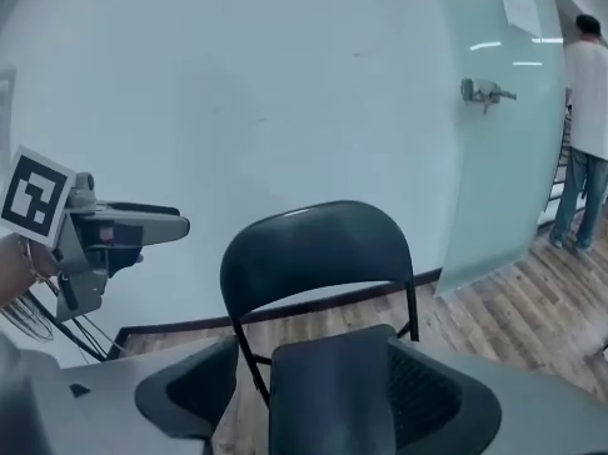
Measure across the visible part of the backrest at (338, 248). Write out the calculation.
Actual size ≈ 41.9 cm
Edge pixels: (220, 273), (403, 235)
Apparent size = √((403 − 220)² + (273 − 235)²) = 187 px
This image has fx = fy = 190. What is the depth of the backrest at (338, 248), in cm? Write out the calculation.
Depth = focal length × actual size ÷ apparent size = 190 × 41.9 ÷ 187 = 42.6 cm
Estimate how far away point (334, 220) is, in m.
0.39
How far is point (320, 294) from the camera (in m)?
1.07
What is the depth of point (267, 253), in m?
0.39
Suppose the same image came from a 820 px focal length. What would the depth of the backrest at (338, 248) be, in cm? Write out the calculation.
Depth = focal length × actual size ÷ apparent size = 820 × 41.9 ÷ 187 = 183.7 cm
